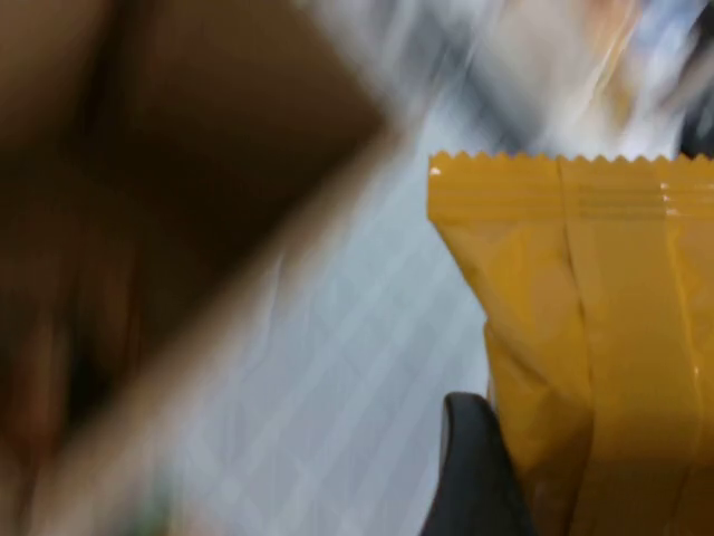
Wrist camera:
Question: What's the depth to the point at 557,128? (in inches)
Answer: 31.2

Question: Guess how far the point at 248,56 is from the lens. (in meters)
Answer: 0.352

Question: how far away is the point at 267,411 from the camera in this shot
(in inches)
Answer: 19.3

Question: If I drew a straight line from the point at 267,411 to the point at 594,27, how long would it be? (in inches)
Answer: 22.2

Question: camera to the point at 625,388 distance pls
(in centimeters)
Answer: 8.5

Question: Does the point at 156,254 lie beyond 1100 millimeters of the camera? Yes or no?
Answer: No.

